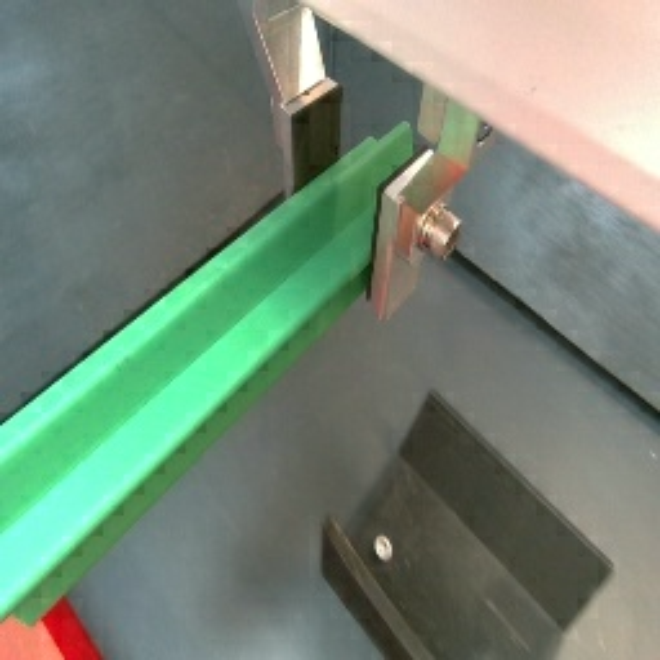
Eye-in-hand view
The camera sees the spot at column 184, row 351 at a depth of 10.5 centimeters.
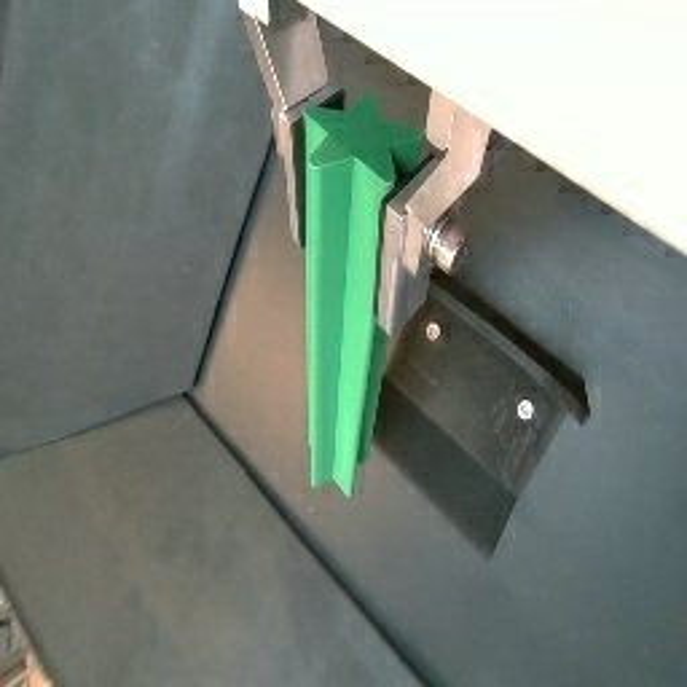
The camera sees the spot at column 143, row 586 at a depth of 37.9 centimeters.
